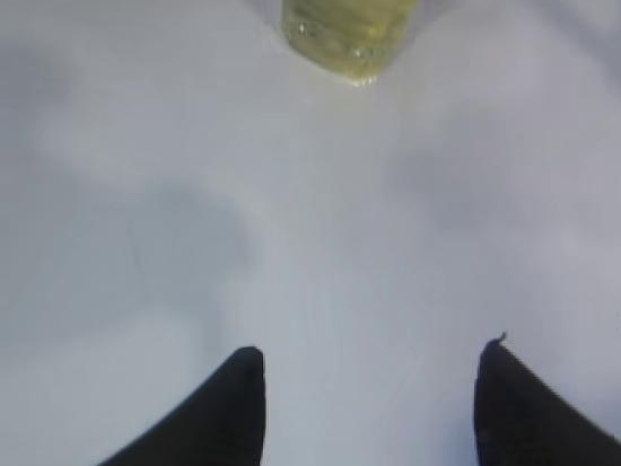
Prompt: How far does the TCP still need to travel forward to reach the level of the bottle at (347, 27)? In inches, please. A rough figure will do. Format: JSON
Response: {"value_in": 7}

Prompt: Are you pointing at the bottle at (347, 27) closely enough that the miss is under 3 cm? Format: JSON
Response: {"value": false}

